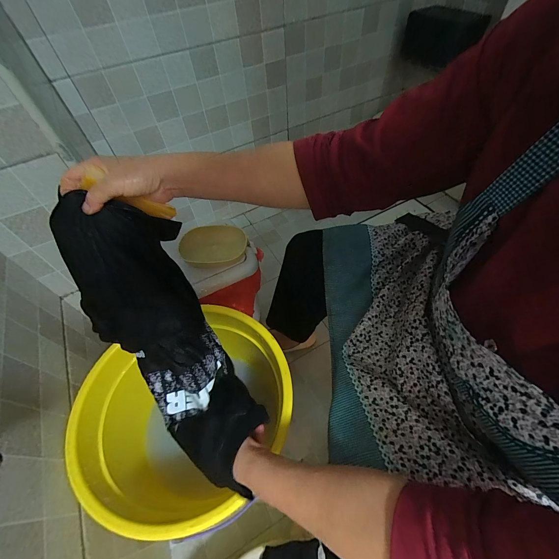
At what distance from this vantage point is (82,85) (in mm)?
713

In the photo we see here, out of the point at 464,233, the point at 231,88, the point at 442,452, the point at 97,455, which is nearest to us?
the point at 464,233

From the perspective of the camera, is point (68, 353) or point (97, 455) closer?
point (97, 455)

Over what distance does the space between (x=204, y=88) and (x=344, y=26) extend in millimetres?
532

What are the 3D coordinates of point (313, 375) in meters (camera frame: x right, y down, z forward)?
(0.096, 0.272, 0.792)

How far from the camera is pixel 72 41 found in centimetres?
65.8

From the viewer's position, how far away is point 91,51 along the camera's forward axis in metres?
0.686

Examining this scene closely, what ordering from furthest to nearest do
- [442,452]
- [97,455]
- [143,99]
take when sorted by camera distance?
1. [143,99]
2. [97,455]
3. [442,452]

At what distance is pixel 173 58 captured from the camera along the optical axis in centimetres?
77.0

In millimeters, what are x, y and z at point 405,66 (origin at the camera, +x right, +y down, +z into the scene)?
(475, -800, 1046)

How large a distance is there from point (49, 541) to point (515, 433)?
54.5cm

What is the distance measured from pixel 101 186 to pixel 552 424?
0.467m

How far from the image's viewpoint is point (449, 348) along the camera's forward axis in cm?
27.0

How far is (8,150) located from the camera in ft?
1.441

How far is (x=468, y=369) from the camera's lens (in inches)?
9.66

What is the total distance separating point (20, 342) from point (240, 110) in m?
0.865

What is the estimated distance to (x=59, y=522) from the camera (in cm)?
38.4

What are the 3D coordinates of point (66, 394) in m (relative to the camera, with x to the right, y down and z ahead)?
(-0.397, 0.214, 0.518)

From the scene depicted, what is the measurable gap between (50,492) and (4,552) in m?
0.090

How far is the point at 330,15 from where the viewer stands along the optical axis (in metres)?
0.918

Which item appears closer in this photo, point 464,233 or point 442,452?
point 464,233

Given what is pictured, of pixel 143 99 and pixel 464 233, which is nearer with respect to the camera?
pixel 464 233

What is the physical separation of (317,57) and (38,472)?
1277mm
